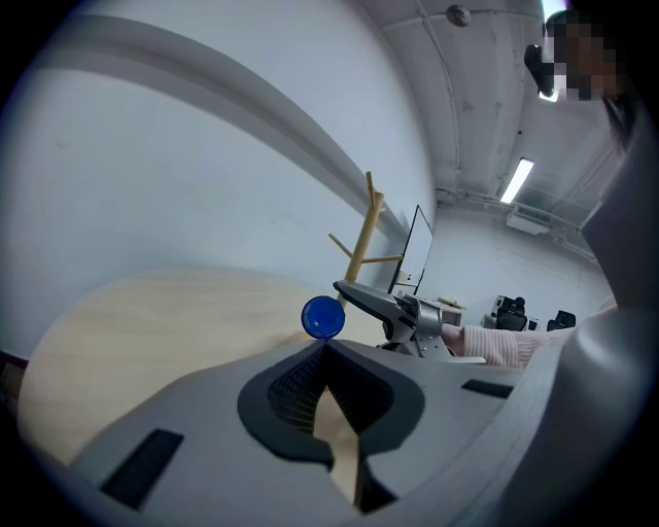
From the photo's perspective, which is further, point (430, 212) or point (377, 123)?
point (430, 212)

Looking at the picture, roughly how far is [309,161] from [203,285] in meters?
0.79

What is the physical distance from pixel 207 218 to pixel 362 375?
2.331 feet

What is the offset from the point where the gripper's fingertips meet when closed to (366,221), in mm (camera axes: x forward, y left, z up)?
(151, -63, 118)

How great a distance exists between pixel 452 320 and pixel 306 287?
0.63 meters

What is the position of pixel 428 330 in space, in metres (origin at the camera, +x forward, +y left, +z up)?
(0.139, -0.111, -0.077)

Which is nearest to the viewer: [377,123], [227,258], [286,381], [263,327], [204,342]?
[286,381]

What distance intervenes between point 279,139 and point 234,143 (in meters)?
0.23

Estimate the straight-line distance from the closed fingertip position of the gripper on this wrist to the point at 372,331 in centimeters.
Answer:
44.2

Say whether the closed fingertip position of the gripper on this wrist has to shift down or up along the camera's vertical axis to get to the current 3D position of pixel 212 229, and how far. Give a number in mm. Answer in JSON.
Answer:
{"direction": "up", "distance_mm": 177}

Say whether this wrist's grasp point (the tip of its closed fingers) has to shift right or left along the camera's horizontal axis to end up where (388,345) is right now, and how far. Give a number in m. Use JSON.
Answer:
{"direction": "right", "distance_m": 0.079}

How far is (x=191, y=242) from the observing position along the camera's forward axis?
1.655 ft

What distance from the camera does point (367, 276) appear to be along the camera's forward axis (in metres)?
1.73

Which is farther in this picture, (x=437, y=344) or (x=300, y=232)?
(x=300, y=232)

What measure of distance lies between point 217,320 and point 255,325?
0.279 feet

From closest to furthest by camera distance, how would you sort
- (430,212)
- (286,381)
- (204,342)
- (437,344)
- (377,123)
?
(286,381) → (437,344) → (204,342) → (377,123) → (430,212)

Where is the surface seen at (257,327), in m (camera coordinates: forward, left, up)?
(0.319, 0.151, -0.156)

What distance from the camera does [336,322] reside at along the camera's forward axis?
0.18m

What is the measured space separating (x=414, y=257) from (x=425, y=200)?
1.30 m

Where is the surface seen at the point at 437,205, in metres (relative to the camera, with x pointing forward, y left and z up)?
(3.426, -2.922, 1.402)

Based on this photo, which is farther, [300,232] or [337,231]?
[337,231]

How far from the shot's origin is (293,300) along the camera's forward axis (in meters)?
0.54

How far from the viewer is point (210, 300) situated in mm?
341

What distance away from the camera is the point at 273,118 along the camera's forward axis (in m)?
0.56

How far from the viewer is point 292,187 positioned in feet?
2.53

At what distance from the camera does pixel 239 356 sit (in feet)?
0.72

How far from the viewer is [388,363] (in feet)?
0.23
